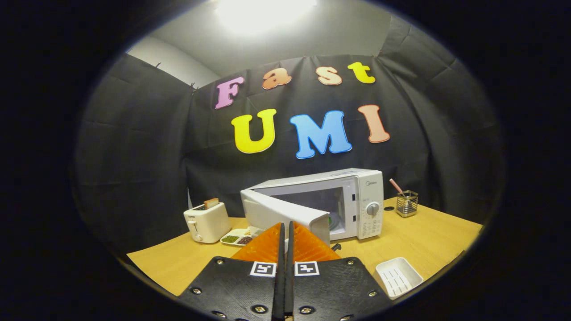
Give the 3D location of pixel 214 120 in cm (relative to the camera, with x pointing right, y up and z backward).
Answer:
(-56.1, 39.9, -94.9)

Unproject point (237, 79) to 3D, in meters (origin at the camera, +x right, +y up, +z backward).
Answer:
(-0.431, 0.836, -0.967)

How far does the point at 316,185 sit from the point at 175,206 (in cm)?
98.0

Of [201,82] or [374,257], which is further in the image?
[201,82]

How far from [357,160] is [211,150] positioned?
0.967 m

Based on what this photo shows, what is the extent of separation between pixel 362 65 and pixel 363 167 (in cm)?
97.4

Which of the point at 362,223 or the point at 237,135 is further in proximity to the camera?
the point at 237,135

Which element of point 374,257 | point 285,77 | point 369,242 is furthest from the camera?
point 285,77

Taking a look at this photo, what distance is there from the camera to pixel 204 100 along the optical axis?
0.985m

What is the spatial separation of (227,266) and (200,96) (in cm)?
145.1

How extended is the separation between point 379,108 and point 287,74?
725 mm

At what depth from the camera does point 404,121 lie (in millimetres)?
695

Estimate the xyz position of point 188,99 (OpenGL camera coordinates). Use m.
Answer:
(-0.914, 0.690, -0.948)

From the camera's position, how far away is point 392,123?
73.8 cm

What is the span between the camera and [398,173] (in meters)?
0.714

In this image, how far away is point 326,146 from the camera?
82.3cm

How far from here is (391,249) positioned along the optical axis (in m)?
0.260

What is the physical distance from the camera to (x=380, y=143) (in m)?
0.765

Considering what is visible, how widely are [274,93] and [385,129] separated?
2.592 feet

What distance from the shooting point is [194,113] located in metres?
0.977

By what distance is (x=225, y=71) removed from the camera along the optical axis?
5.891 feet

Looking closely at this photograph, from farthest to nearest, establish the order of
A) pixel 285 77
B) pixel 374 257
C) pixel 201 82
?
pixel 201 82 → pixel 285 77 → pixel 374 257

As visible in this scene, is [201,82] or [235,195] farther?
[201,82]
